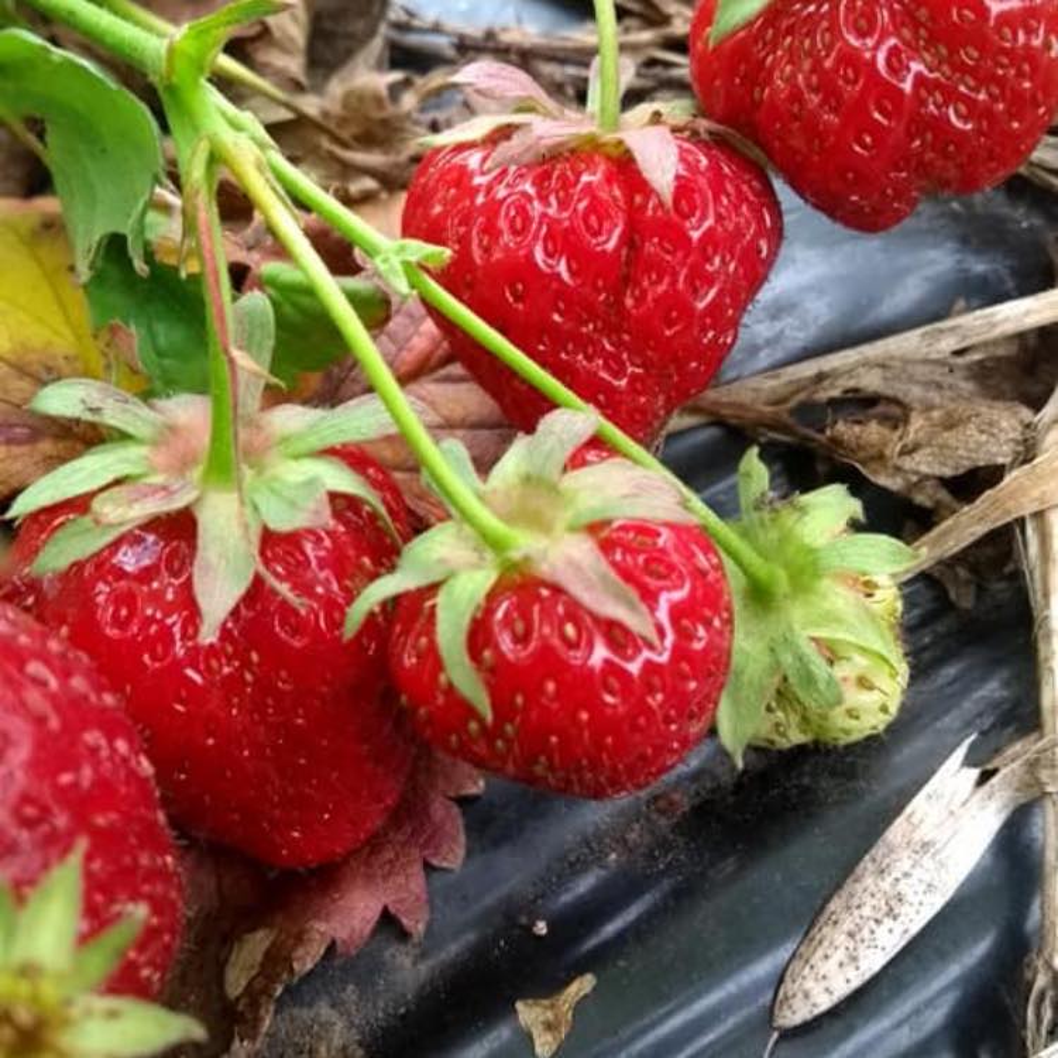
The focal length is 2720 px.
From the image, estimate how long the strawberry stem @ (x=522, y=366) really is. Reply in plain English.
The longest visible dimension of the strawberry stem @ (x=522, y=366) is 61 mm.
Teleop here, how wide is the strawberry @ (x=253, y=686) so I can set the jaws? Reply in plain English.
The breadth of the strawberry @ (x=253, y=686) is about 37 mm.
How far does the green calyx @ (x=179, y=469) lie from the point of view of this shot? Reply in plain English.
The distance between the camera and the green calyx @ (x=179, y=469) comes out to 229 mm.
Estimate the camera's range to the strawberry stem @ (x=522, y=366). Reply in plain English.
The strawberry stem @ (x=522, y=366) is at a depth of 226 mm.
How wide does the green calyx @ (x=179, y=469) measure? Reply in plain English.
For the green calyx @ (x=179, y=469), the width is 32 mm.
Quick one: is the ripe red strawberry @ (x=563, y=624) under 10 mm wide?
no
